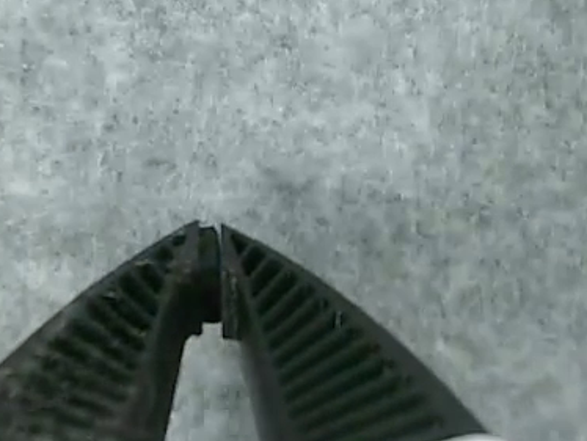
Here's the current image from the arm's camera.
What's the distance to point (515, 156) from the camera position (millimetres)? Number only.

150

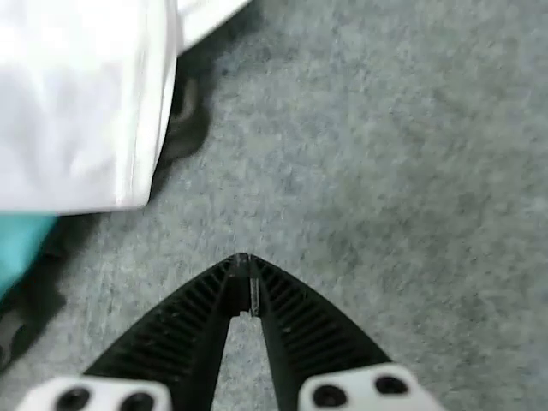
What's the distance to point (13, 253) from the camera position (millimetres)? Number only.

168

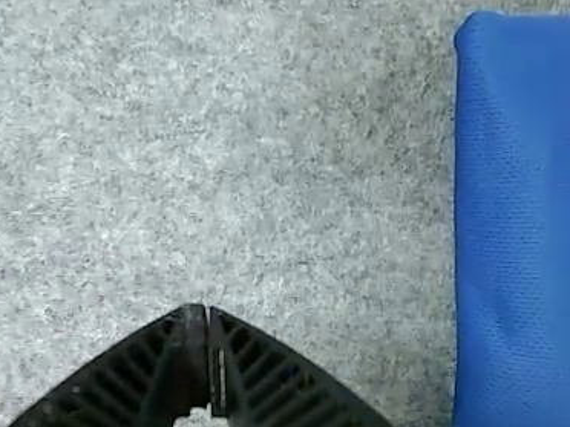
What's the distance to point (129, 245) from the camera position (millimetres)? Number only.

195

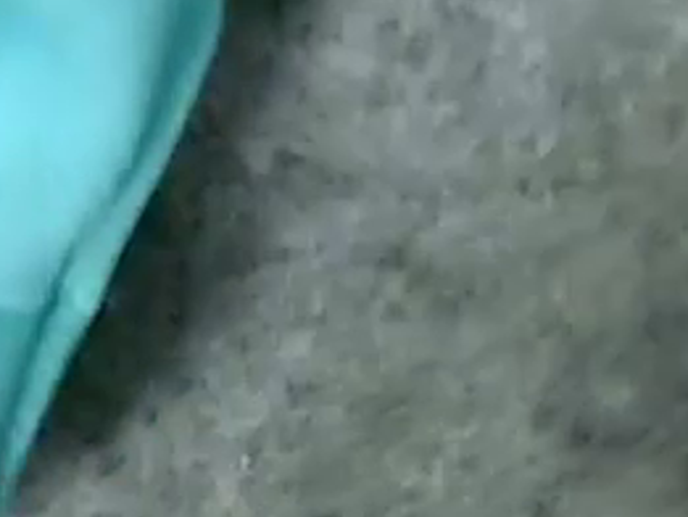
What's the distance to point (478, 209) from the camera position (millimetres)? Number only.

118

